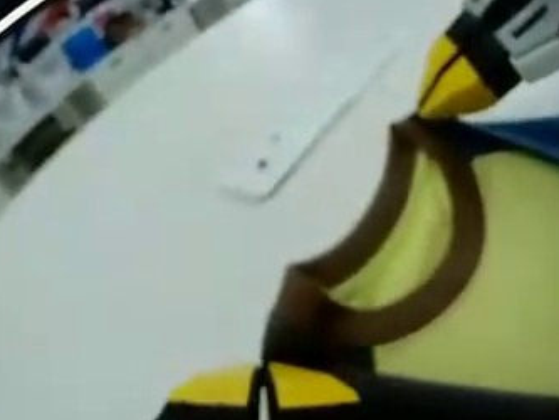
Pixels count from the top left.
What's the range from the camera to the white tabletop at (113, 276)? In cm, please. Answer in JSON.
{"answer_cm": 26.3}
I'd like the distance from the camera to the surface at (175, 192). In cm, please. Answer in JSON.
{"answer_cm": 31.0}
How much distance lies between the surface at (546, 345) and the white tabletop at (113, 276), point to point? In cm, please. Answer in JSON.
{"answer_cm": 29.0}
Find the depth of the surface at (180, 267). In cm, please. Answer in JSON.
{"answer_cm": 23.8}
